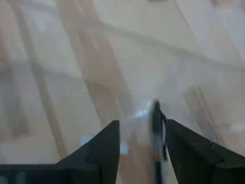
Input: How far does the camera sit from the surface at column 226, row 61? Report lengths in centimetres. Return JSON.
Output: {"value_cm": 20.6}
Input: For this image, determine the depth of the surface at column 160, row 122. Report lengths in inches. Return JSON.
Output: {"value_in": 7.0}
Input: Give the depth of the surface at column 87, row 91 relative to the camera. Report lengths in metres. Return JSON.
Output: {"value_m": 0.180}
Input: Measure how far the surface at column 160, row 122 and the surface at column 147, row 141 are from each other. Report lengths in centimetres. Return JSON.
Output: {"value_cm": 2.3}
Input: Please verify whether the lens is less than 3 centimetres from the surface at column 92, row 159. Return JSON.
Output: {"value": false}
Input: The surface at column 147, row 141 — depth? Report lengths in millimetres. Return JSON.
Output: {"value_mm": 172}
